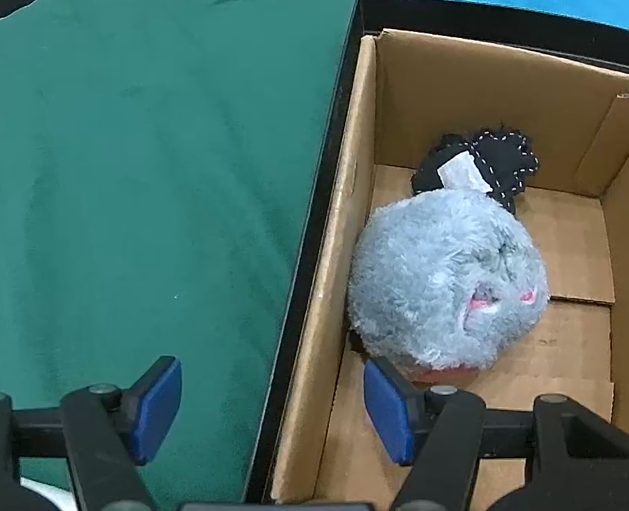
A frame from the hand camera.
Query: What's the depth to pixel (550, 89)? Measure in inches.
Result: 8.3
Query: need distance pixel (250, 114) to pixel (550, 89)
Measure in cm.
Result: 20.0
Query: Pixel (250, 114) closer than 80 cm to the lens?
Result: yes
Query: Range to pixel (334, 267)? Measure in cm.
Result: 16.1
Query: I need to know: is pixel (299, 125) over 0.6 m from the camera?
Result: no
